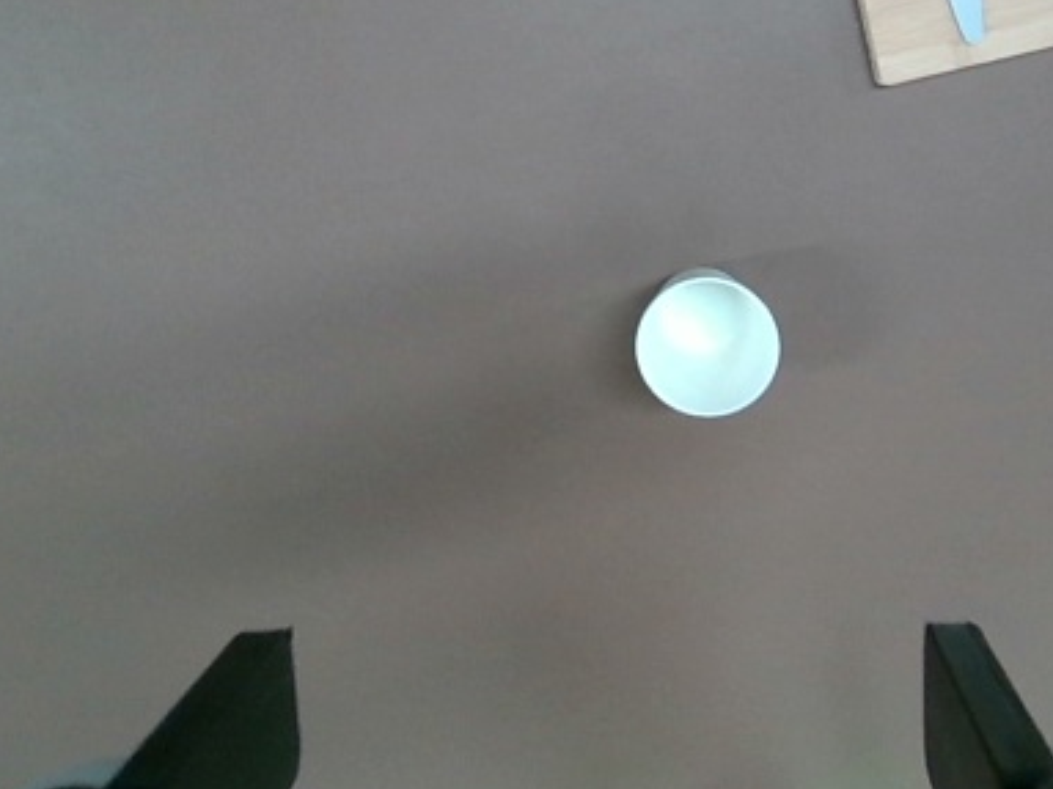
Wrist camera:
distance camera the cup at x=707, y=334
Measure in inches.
Somewhere near 22.6 inches.
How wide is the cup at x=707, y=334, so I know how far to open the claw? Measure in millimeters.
It's about 77 millimeters across.
